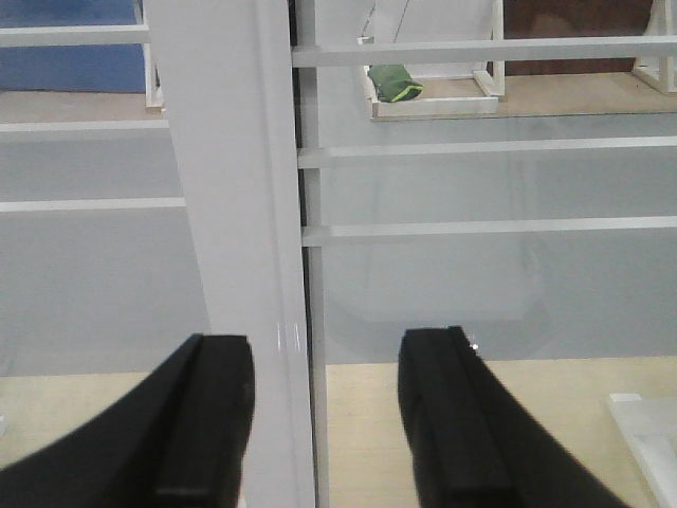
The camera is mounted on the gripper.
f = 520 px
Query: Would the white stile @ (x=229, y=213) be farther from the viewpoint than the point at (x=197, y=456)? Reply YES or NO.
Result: YES.
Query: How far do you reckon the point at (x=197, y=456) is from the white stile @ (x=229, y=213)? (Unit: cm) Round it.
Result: 29 cm.
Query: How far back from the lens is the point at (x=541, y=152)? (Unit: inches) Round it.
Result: 14 in.
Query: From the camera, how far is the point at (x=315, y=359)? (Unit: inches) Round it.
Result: 18 in.
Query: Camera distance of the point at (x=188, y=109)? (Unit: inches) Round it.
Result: 13 in.
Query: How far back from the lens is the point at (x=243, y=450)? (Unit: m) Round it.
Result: 0.11 m.
